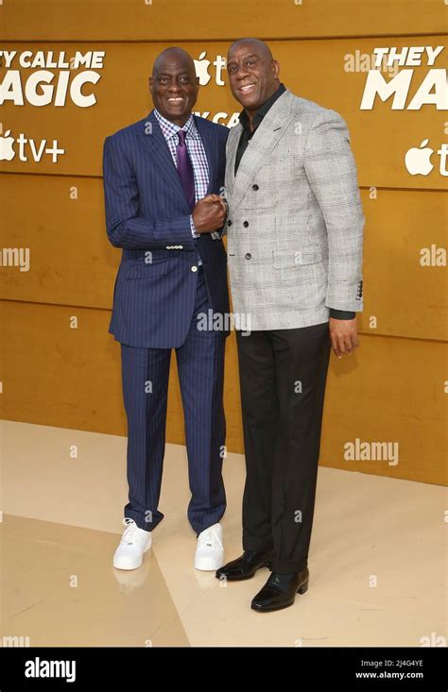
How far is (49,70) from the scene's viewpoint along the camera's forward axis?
165 inches

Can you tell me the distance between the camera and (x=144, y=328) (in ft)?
9.54

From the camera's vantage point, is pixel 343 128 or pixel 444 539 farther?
pixel 444 539

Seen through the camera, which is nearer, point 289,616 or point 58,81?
point 289,616

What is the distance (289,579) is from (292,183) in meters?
1.13

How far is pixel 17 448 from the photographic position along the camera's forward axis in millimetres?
4160

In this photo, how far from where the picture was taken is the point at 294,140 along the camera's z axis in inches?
100

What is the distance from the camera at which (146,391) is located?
2982mm

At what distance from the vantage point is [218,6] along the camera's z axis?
12.5 feet

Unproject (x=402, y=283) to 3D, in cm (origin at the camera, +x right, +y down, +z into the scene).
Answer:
(68, -24, 364)

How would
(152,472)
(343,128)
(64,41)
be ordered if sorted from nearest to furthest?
(343,128), (152,472), (64,41)

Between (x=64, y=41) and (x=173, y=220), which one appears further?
(x=64, y=41)

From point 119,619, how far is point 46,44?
2.63 meters

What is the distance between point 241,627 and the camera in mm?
2629

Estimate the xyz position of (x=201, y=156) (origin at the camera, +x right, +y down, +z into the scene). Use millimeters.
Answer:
(-67, -574, 2896)

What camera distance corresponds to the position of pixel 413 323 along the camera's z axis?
3.65 meters

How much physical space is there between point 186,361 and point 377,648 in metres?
1.02

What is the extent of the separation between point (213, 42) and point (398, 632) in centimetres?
242

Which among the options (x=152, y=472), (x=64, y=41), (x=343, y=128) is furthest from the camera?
(x=64, y=41)

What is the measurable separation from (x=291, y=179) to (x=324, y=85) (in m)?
1.21

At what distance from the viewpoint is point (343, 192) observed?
2.52 m

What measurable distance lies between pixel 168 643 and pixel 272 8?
7.90 feet

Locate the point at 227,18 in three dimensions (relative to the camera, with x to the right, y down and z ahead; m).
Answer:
(0.01, -1.30, 3.79)
